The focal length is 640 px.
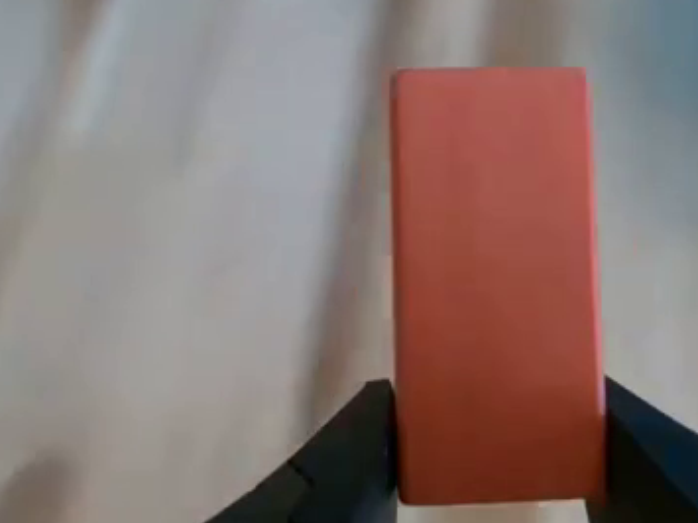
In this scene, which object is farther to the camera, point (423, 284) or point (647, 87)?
point (647, 87)

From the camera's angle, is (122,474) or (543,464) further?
(122,474)

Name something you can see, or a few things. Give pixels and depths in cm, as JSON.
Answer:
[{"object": "red-orange bar", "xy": [494, 280], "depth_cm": 8.9}]

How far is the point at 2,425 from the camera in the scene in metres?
0.181

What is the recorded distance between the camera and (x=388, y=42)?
0.245 m

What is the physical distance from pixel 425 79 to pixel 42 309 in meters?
0.144

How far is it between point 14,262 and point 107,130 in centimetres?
4.9

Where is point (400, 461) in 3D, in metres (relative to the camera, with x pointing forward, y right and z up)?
(0.087, 0.007, -0.028)

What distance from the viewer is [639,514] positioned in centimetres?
7.0

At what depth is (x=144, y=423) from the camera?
0.188 metres

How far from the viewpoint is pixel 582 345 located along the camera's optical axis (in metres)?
0.087

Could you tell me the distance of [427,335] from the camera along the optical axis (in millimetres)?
89

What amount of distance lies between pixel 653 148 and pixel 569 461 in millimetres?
215

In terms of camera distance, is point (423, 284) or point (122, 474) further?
point (122, 474)

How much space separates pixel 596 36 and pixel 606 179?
0.223 ft

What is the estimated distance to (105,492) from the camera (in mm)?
181

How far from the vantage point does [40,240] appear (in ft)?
0.648

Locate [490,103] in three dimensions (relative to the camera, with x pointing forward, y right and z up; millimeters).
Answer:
(93, 21, 23)
